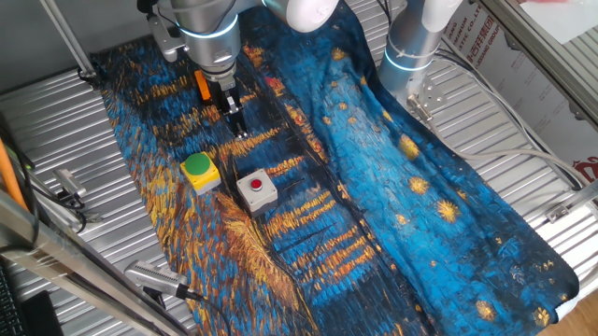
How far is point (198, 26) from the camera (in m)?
0.66
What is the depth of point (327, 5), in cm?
64.1
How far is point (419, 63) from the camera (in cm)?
106.5
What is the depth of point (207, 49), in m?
0.71
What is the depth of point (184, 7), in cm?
63.5
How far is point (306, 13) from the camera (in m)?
0.62
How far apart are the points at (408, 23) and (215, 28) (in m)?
0.50
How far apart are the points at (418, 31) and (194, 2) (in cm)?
55.2
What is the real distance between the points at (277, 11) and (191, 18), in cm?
13.1
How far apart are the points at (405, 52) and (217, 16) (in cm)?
54.3
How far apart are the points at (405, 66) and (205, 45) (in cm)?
56.5
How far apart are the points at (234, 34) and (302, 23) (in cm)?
14.2
